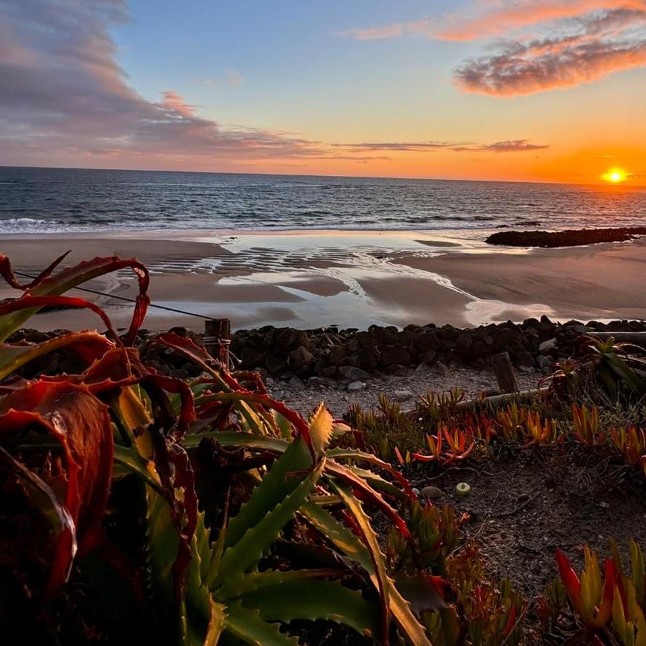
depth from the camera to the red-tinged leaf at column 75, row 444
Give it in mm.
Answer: about 861 millimetres
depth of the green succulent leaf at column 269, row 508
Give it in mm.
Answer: about 1114 millimetres
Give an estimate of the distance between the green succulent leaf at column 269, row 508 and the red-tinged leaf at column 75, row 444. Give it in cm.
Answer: about 36.1 centimetres
